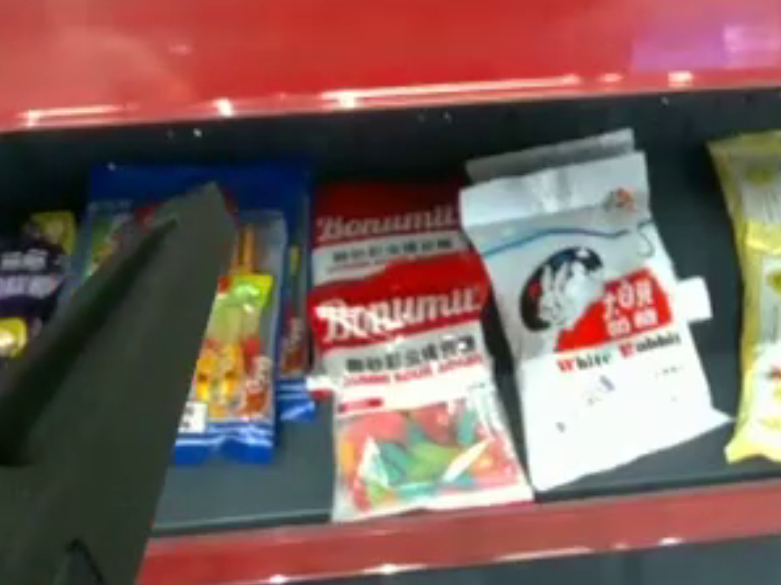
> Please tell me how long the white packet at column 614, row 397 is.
20.9 cm.
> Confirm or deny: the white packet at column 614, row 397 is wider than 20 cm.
Nope.
